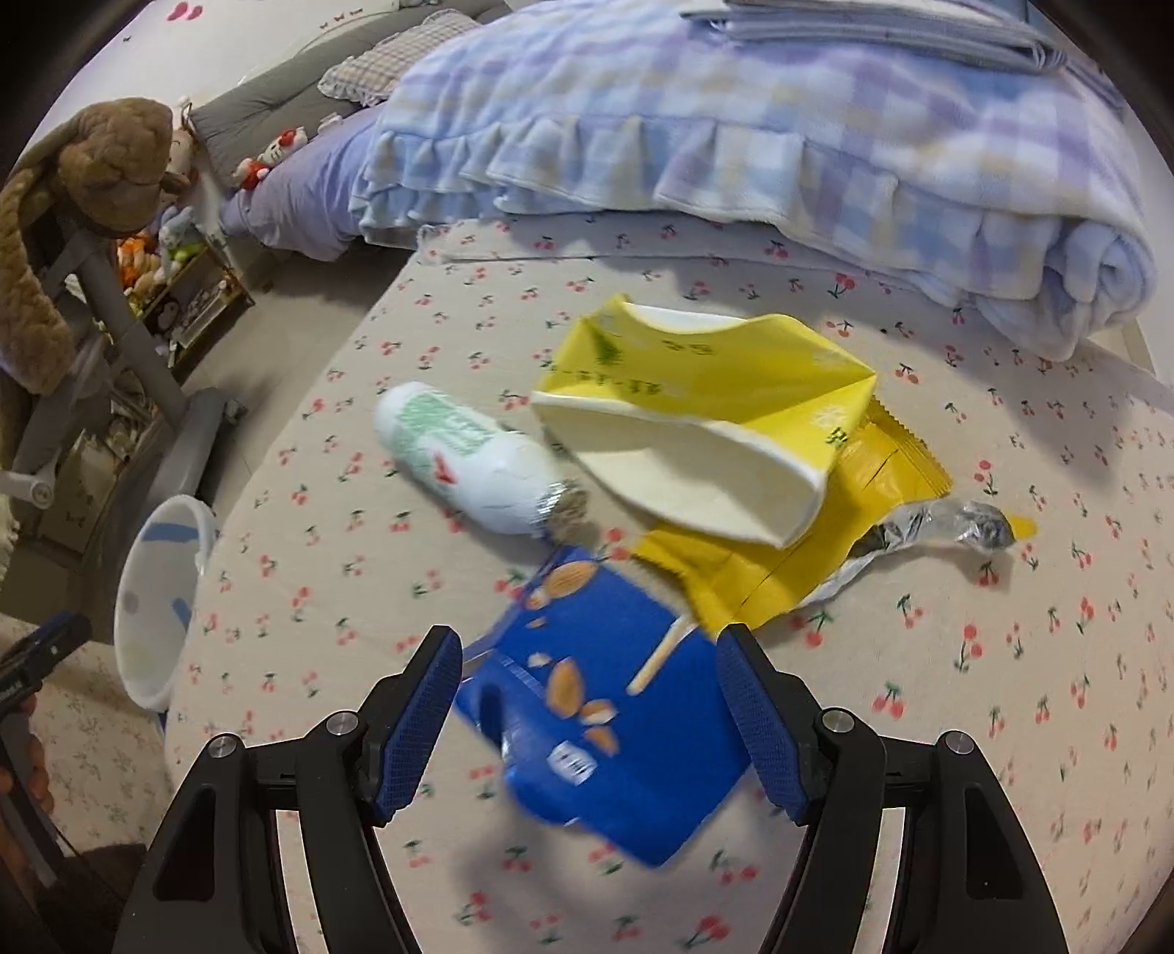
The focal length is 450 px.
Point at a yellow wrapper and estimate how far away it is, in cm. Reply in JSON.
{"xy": [886, 468], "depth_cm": 14.9}
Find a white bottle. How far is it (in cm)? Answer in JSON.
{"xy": [495, 475], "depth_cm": 15.7}
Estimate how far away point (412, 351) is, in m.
0.25
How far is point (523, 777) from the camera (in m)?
0.12
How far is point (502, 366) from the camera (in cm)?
22.8
